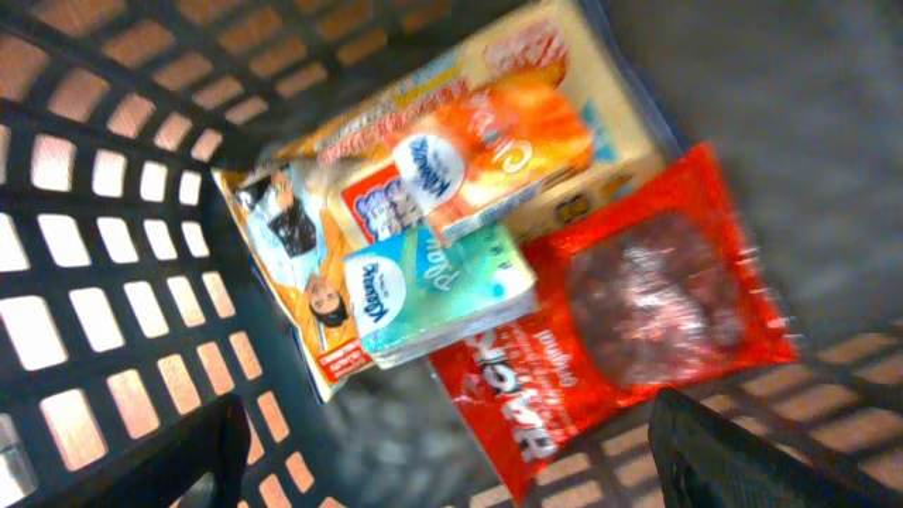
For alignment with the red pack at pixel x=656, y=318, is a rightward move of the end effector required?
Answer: yes
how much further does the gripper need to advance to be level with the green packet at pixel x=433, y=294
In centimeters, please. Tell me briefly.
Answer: Approx. 9.3 cm.
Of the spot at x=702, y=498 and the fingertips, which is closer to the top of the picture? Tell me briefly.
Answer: The fingertips are nearer the top of the picture than the spot at x=702, y=498.
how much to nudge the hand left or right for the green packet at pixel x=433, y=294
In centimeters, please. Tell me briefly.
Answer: From here, 0.7 cm left.
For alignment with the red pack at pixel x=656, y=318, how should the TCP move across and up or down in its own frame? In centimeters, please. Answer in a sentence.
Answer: It's 9.6 cm right and 4.8 cm down.
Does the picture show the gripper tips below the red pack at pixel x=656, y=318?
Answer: Yes.
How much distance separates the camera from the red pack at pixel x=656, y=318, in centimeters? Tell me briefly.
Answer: 21.3 cm from the camera.
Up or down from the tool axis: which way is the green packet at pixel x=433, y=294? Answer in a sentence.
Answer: It's down.
